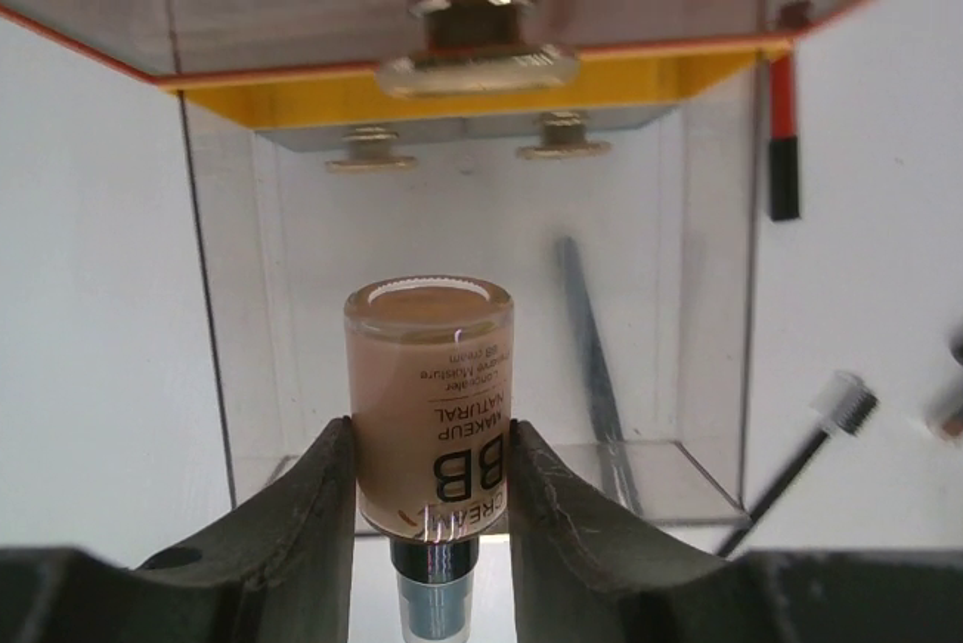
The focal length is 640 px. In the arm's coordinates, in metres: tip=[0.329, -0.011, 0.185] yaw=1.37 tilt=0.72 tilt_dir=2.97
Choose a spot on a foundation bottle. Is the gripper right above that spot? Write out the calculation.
Foundation bottle: pixel (427, 324)
Going straight down, the gripper lands at: (435, 433)
Error right in the image ≈ 0.000 m
Error up in the image ≈ 0.027 m
Image right, in the arm's axes = (cos(yaw), sin(yaw)) = (cos(1.37), sin(1.37)) = (0.199, 0.980)
Image up, in the arm's axes = (-sin(yaw), cos(yaw)) = (-0.980, 0.199)
Move = error right · image right + error up · image up = 0.000 · (0.199, 0.980) + 0.027 · (-0.980, 0.199) = (-0.026, 0.005) m
Target = tip + move = (0.329, -0.011) + (-0.026, 0.005) = (0.303, -0.006) m
Length of the move = √((-0.026)² + 0.005²) = 0.026 m
Lined up (within 0.02 m)? 0.026 ≥ 0.02, so no
